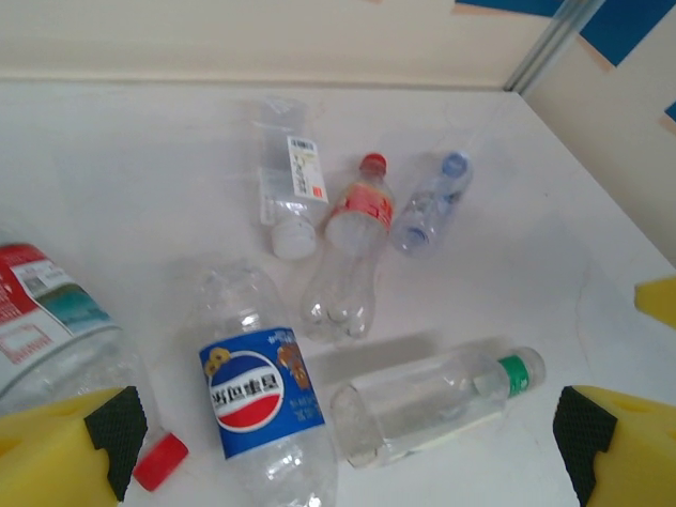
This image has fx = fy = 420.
[request] I'm trying to tell which is farther from the camera, pixel column 640, row 212 or pixel column 148, row 312.
[reply] pixel column 640, row 212
[request] For this image, determine the depth of pixel column 411, row 30. Measure in centimeters.
[reply] about 62.2 cm
[request] How far do you reckon pixel column 393, row 166 is from pixel column 24, row 221, in centimeters?
[reply] about 40.0 cm
[request] Please estimate how far pixel column 411, row 30 lies from pixel column 640, row 212. Measure in centimeters.
[reply] about 49.1 cm
[request] Give me the range from the camera to pixel column 24, row 221. Measure in centimeters.
[reply] about 34.4 cm
